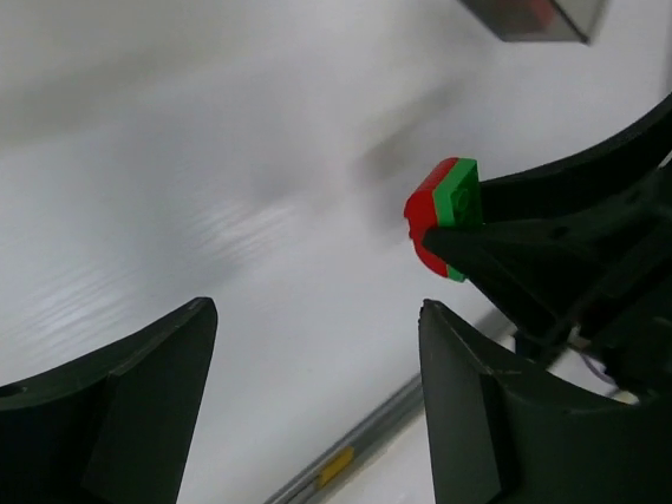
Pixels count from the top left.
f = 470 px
Query: Where along the depth axis is the grey tub at [586, 7], counting from the camera? (in centimetres)
Result: 30.4 centimetres.
Query: What's the straight distance from pixel [305, 338] over to the grey tub at [586, 7]? (in centimetres)
Result: 28.6 centimetres.
Query: Compute the norm of the vector from pixel [243, 459] to pixel [287, 93]. (in centimetres)
Result: 24.4 centimetres.
Query: Could you estimate how far pixel [438, 2] is from the camera? (in centimetres)
Result: 30.4 centimetres.
Query: how far pixel [13, 239] from pixel [438, 2]
(in centimetres)
Result: 28.1 centimetres.
Query: Estimate the camera's range to pixel [305, 338]. (in centimetres)
Result: 32.0 centimetres.
Query: In this picture, how far from the camera is pixel [527, 182]? (in centimetres)
Result: 23.9 centimetres.
